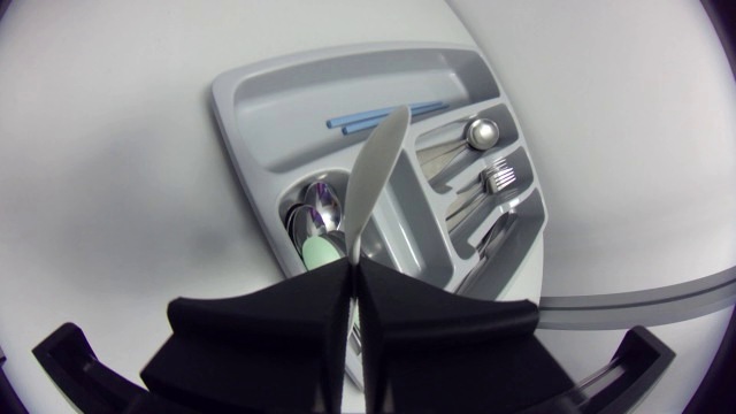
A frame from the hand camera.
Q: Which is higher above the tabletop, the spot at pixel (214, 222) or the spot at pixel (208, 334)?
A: spot at pixel (208, 334)
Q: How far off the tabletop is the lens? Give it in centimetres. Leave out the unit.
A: 18.6
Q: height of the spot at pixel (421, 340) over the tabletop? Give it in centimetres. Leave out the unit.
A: 15.5
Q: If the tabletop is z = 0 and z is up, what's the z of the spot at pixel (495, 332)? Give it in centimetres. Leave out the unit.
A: 16.4
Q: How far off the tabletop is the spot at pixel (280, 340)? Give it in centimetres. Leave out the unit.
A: 14.2
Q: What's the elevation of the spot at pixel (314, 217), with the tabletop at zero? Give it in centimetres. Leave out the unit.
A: 2.3
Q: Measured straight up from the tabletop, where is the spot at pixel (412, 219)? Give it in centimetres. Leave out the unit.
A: 2.3
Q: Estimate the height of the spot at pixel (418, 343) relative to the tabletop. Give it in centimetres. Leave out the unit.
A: 15.5
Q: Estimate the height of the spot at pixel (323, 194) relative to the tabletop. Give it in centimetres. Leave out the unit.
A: 2.7
